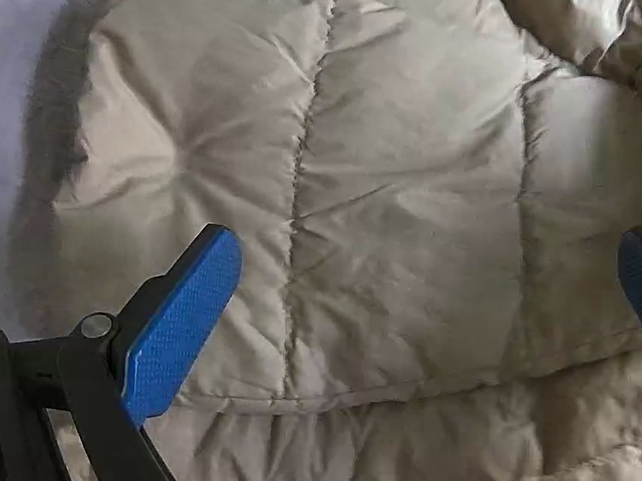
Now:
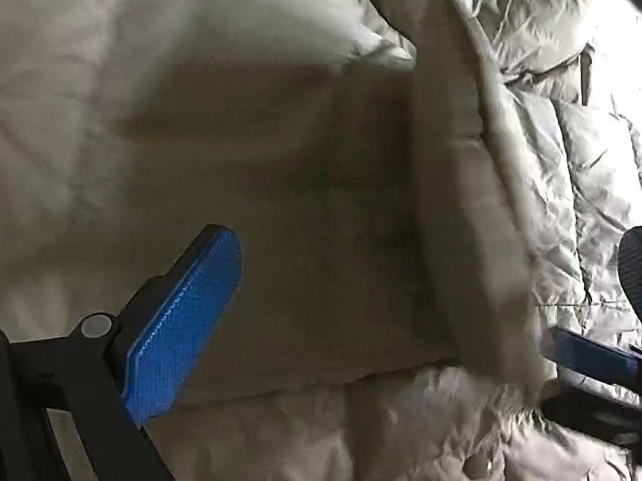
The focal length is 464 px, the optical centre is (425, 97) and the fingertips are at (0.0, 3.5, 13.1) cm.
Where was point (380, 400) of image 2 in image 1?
[572, 392]
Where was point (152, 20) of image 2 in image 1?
[345, 73]
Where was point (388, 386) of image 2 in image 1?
[580, 378]
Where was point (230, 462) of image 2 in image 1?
[430, 453]
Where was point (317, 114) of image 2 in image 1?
[500, 137]
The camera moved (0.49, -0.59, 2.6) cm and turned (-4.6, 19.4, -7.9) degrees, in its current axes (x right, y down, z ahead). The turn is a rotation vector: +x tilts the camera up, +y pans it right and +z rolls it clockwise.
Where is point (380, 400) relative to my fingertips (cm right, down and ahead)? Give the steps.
Match in image 1: (572, 392)
Lens distortion: too large to triangulate
Estimated depth ~ 16.6 cm
Right of the camera ~ -1.9 cm
Down from the camera ~ 12.9 cm
Offset = (right, down, depth) - fingertips = (-1.9, 12.9, 16.6) - (0.0, 3.5, 13.1) = (-1.9, 9.4, 3.5) cm
Between the fingers? no
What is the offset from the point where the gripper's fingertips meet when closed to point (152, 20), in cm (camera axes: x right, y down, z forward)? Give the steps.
Match in image 1: (345, 73)
Lens distortion: too large to triangulate
Estimated depth ~ 14.1 cm
Right of the camera ~ -9.6 cm
Down from the camera ~ -2.7 cm
Offset = (right, down, depth) - fingertips = (-9.6, -2.7, 14.1) - (0.0, 3.5, 13.1) = (-9.6, -6.2, 1.0) cm
Between the fingers? no
